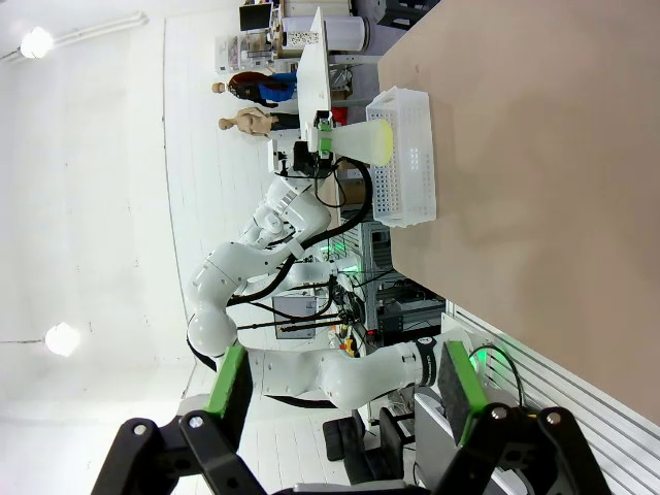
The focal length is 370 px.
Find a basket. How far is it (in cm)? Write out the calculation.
Location: (404, 185)
Edge pixels: (397, 86), (406, 226)
Apparent span = sqrt((406 - 397)**2 + (226 - 86)**2) = 140 px
Actual span ~ 28.2 cm
Distance = focal length * actual span / apparent span = 370 * 28.2 / 140 = 74.5 cm
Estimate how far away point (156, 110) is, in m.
4.157
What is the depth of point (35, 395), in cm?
352.7
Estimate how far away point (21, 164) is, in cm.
365.5
